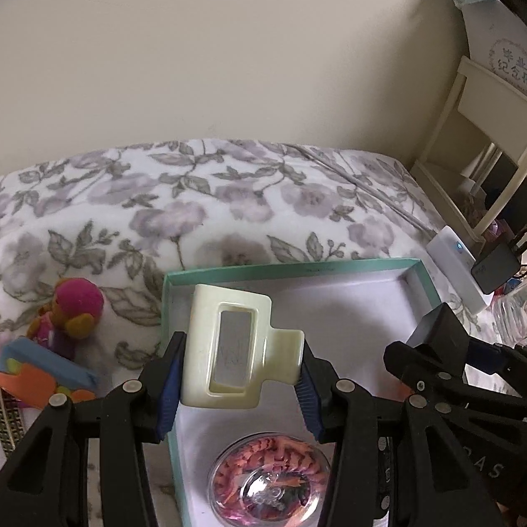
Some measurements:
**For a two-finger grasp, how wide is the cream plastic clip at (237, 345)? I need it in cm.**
4.7 centimetres

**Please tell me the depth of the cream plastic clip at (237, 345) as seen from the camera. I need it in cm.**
10.2 centimetres

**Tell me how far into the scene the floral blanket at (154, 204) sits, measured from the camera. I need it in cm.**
23.9 centimetres

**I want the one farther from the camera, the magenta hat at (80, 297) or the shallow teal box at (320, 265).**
the shallow teal box

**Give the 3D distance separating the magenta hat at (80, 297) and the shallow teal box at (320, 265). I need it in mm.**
171 millimetres

